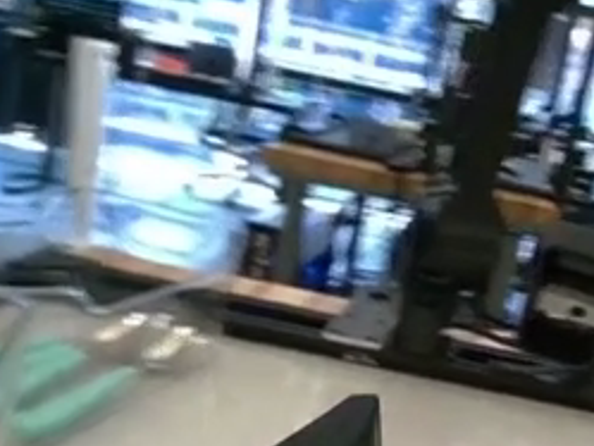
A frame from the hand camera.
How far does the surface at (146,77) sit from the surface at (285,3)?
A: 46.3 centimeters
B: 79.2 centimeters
B
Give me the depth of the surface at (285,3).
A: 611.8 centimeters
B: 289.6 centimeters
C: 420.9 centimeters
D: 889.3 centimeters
C
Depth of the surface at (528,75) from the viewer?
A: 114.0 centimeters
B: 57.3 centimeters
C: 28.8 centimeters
B
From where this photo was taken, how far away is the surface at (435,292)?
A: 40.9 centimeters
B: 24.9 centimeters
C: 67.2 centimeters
C
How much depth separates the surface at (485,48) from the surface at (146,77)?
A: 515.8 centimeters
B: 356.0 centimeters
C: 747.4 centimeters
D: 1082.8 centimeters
B
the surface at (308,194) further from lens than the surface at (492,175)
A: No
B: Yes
B
